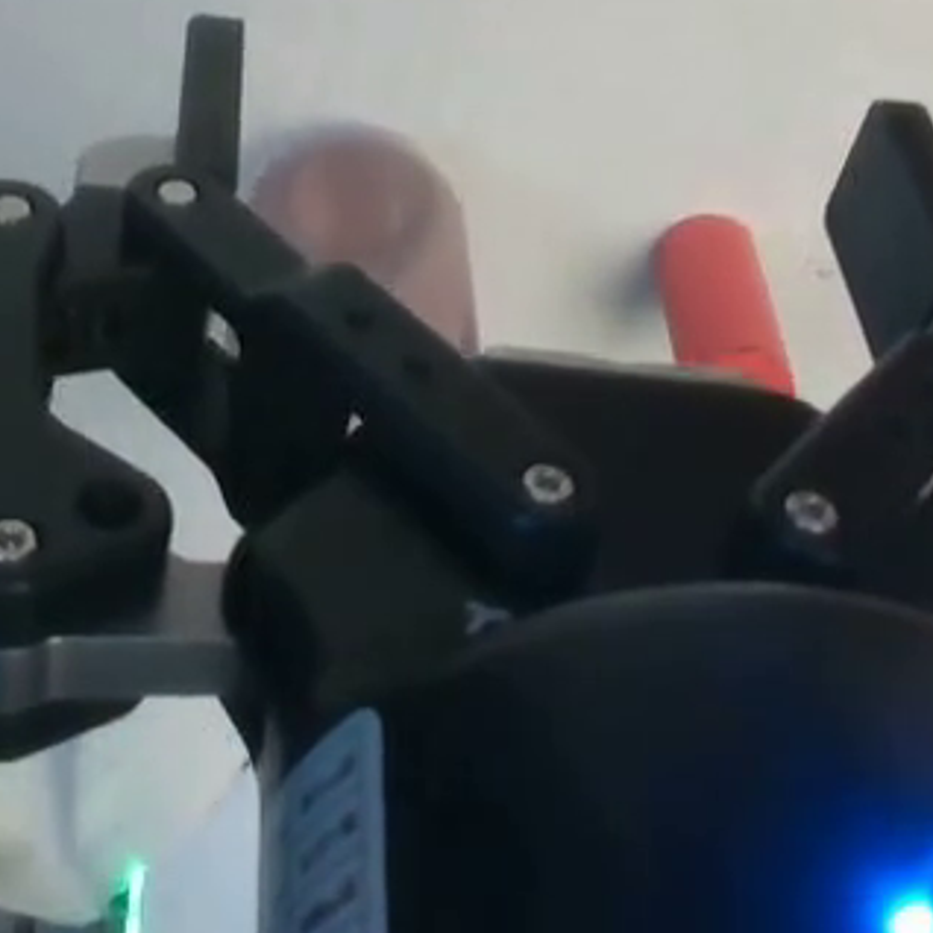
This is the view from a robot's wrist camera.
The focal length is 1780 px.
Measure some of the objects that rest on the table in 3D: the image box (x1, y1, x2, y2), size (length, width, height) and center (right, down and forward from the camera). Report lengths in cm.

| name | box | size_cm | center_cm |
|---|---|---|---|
| red cylinder | [654, 214, 795, 393] | [2.7, 0.9, 6.4] | [6.6, -4.8, 48.9] |

